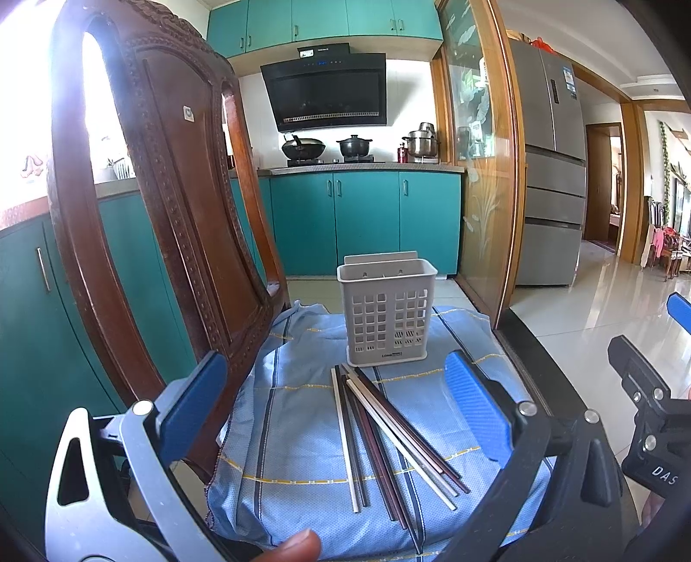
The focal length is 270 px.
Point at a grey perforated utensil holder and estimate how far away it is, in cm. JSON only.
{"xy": [387, 311], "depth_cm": 37.8}
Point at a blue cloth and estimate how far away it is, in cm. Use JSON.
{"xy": [298, 432], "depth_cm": 29.3}
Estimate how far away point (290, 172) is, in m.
1.607
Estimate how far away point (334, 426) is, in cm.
30.2
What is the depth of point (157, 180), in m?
0.214
